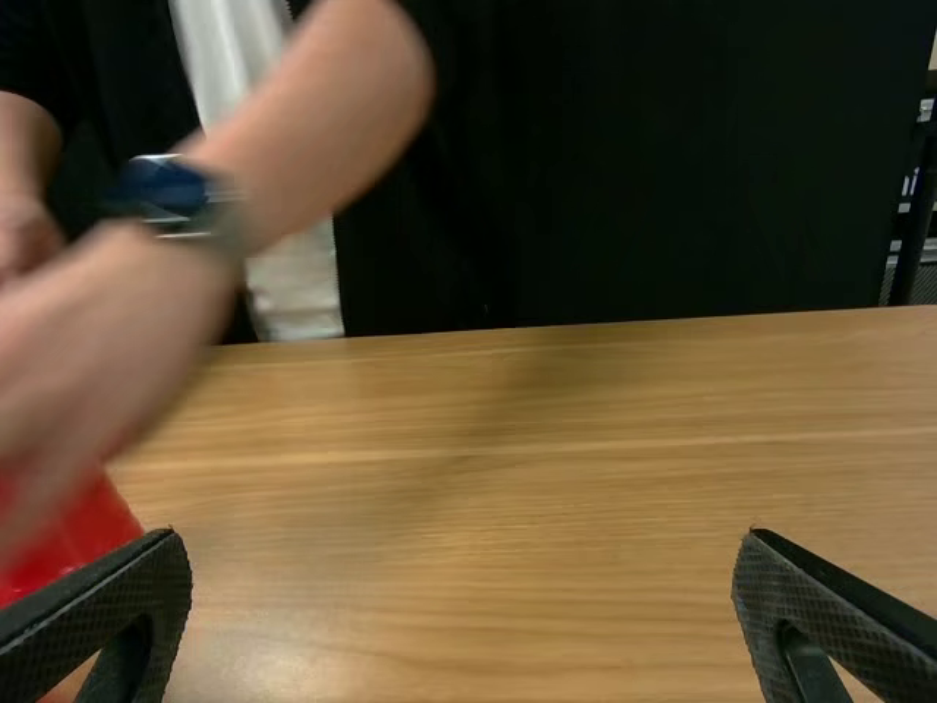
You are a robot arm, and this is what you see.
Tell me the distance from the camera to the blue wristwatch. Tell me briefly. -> 11 inches, roughly.
